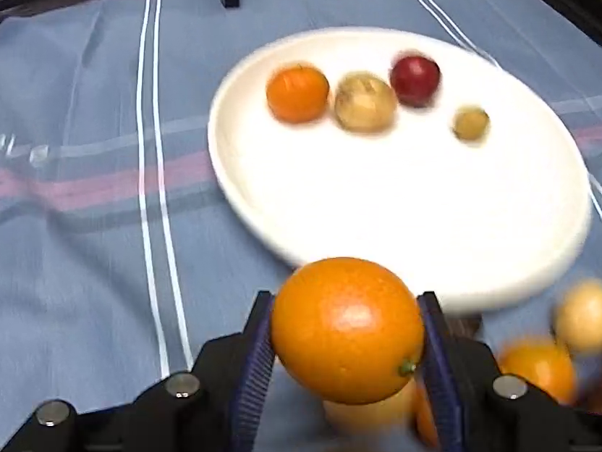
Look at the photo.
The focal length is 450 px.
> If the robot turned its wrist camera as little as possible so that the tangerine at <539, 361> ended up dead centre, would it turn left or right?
Right
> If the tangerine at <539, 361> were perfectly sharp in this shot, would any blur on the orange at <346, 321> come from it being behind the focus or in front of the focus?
In front of the focus
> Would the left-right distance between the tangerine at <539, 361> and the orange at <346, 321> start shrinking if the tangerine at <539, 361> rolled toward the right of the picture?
No
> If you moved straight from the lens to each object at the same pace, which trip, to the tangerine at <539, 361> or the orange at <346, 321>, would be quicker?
The orange
